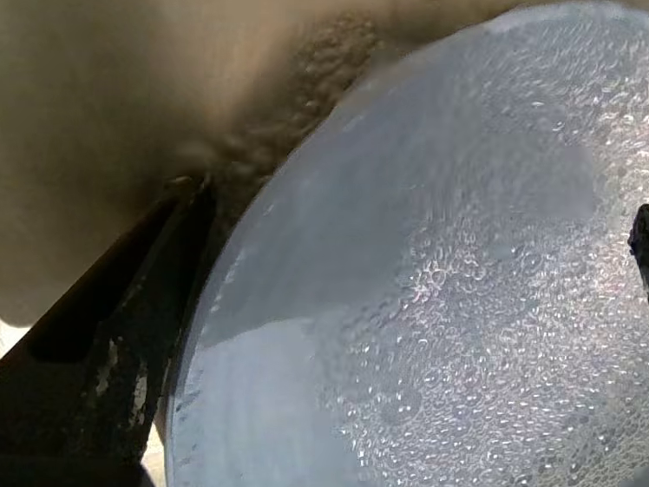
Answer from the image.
How far back from the lens is the spot at 216,108? I need it in cm. -> 13cm
Depth estimate for the spot at 375,345, please. I need it in cm. -> 14cm
Is the spot at 289,118 less than 6cm away from where the picture was taken? Return a boolean. -> false
